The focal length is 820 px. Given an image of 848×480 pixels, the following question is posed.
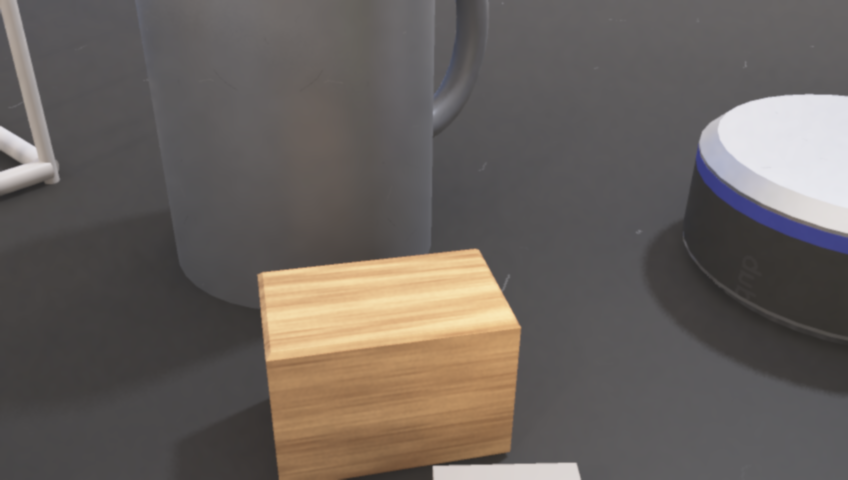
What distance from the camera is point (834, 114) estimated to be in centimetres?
22.9

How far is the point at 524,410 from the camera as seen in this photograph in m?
0.176

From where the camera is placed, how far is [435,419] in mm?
155

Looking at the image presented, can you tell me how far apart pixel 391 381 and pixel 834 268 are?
107 mm

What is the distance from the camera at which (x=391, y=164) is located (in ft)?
0.646

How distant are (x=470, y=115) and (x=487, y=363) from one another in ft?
0.596

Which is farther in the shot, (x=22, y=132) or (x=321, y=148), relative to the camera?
(x=22, y=132)

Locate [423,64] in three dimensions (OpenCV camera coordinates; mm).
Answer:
(0, -42, 196)

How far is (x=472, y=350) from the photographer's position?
14.8 centimetres

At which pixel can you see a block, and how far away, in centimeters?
(388, 364), 14.6 centimeters

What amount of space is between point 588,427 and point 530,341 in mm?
30

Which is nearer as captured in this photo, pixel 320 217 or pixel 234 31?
pixel 234 31

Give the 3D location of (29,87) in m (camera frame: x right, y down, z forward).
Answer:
(-0.119, -0.046, 0.248)

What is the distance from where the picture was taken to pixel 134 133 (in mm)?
300

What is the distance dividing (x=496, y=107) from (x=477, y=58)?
0.073 metres

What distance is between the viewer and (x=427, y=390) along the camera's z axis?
0.151 meters

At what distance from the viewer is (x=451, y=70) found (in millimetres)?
255

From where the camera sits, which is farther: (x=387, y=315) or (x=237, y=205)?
(x=237, y=205)
